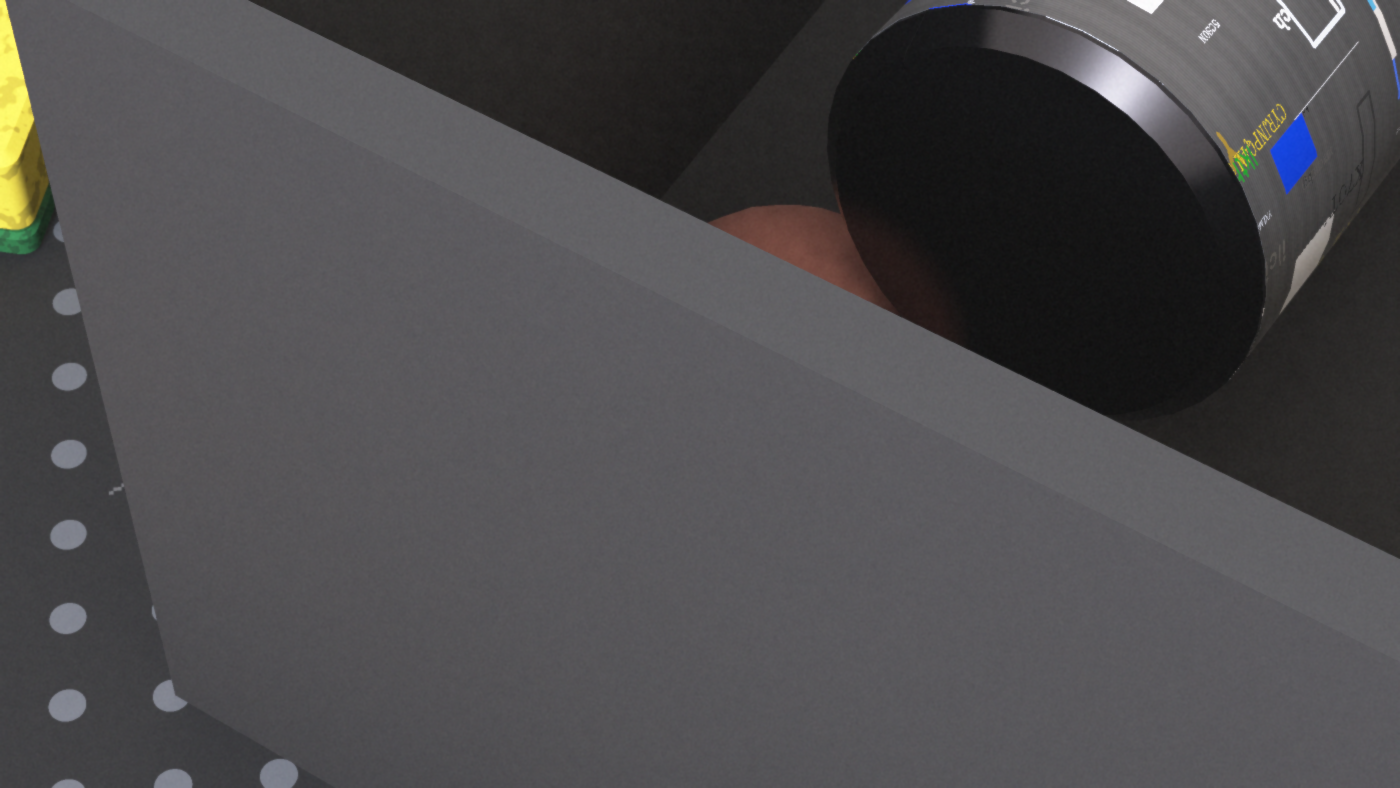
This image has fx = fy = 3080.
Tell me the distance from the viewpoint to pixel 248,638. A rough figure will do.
48 centimeters
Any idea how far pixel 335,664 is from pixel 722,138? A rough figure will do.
16 centimeters
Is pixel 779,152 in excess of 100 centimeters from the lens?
no
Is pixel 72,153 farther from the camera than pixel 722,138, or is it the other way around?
pixel 722,138
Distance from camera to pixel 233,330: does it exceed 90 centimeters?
no
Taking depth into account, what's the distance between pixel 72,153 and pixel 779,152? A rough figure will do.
21 centimeters
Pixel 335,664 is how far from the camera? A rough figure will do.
46 centimeters
